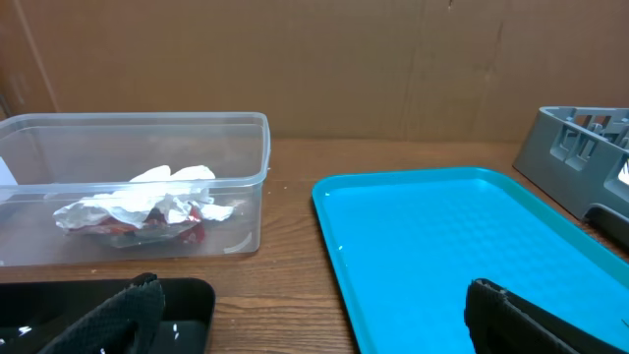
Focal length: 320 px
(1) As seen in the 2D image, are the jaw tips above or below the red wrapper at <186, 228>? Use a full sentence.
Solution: In the 2D image, the jaw tips are below the red wrapper at <186, 228>.
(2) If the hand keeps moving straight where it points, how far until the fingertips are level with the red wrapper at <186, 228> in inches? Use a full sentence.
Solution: Looking down the gripper's axis, the fingertips are behind the red wrapper at <186, 228> by 7 inches.
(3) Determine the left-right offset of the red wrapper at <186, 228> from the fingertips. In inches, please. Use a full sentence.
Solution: Lining my fingers up with the red wrapper at <186, 228> takes a sideways move of 5 inches to the left.
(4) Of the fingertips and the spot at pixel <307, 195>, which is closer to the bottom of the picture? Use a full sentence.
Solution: The fingertips are nearer the bottom of the picture than the spot at pixel <307, 195>.
